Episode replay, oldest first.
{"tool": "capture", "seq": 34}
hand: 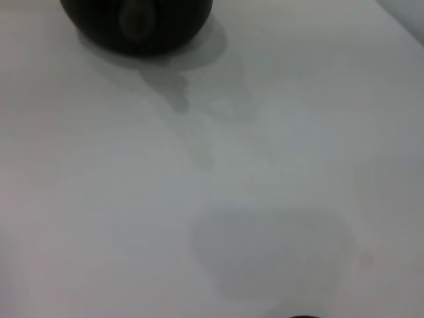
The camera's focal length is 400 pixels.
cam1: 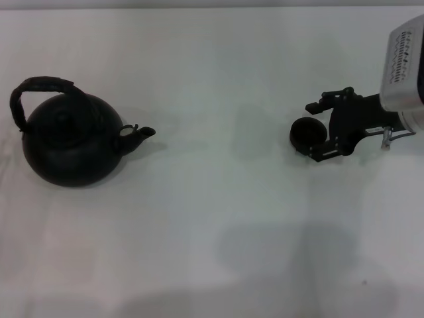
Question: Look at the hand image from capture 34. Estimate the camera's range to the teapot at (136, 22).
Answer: 27.3 cm

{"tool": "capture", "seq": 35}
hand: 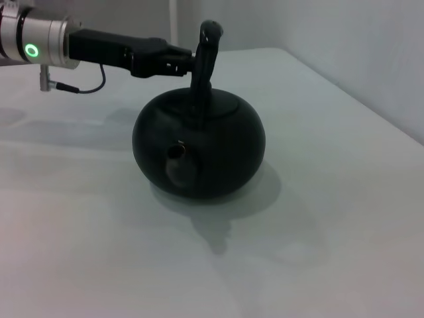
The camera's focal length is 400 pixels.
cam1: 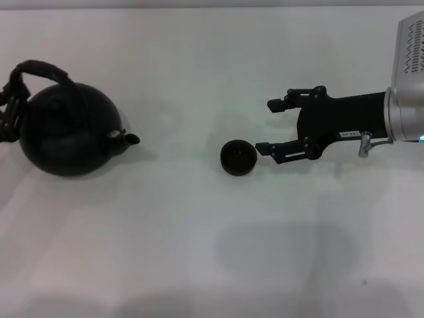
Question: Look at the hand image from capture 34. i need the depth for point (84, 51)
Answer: 32.7 cm

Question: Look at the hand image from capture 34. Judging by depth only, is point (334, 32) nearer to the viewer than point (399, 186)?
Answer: no

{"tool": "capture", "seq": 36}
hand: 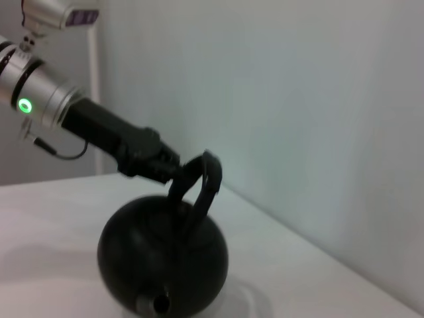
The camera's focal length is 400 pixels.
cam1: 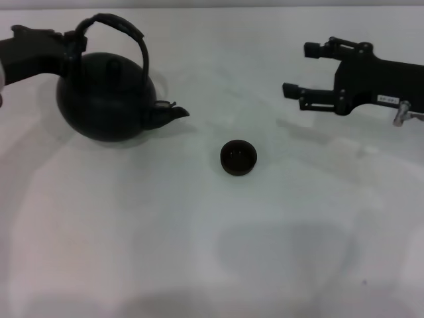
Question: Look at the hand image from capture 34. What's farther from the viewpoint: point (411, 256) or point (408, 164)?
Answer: point (408, 164)

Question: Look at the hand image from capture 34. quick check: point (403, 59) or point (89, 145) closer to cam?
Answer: point (89, 145)

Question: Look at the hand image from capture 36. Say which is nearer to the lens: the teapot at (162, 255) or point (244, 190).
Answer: the teapot at (162, 255)

